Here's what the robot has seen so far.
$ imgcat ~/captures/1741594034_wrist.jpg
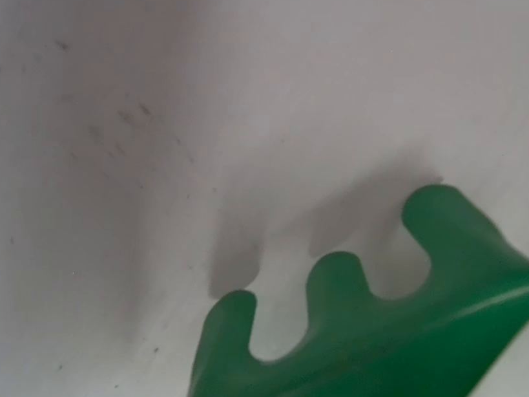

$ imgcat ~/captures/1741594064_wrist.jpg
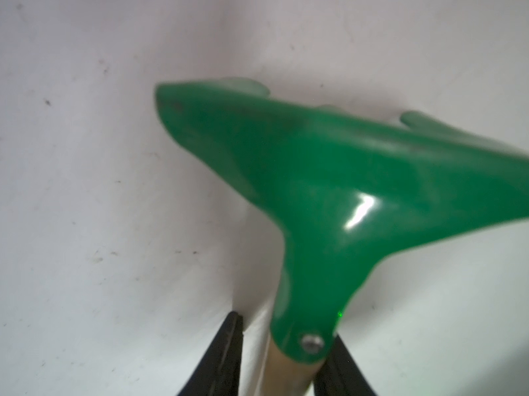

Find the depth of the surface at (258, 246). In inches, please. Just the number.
3.2
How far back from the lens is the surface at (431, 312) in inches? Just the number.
3.3
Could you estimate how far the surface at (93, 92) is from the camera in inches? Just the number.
2.8
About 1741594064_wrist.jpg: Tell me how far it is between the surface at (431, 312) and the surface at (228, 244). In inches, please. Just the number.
3.2
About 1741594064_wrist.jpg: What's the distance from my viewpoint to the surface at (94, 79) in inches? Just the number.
2.8
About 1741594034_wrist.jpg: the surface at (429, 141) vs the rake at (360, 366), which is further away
surface at (429, 141)
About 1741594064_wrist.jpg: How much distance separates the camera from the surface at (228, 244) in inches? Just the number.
3.3
